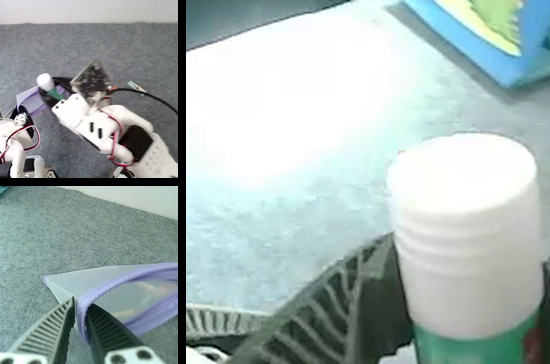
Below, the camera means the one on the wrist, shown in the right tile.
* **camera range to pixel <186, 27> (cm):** 91.3
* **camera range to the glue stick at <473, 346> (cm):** 11.9
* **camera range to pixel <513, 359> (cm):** 12.0
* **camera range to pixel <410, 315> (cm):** 12.4
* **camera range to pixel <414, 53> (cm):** 63.8
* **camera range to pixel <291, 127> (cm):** 58.3
